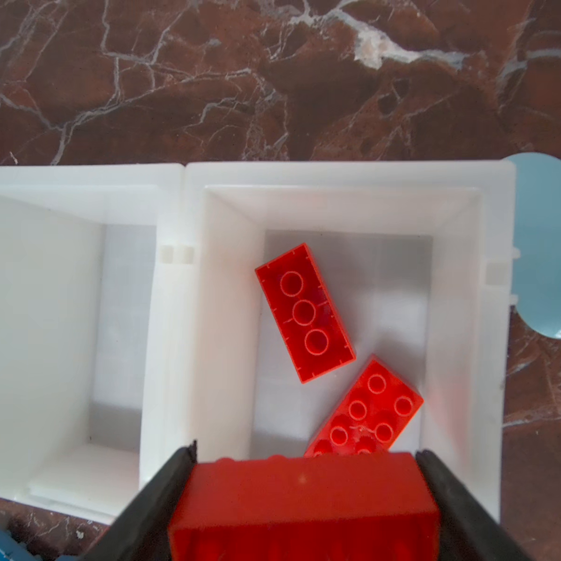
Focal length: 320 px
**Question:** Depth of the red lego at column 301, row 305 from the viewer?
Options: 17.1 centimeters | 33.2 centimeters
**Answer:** 17.1 centimeters

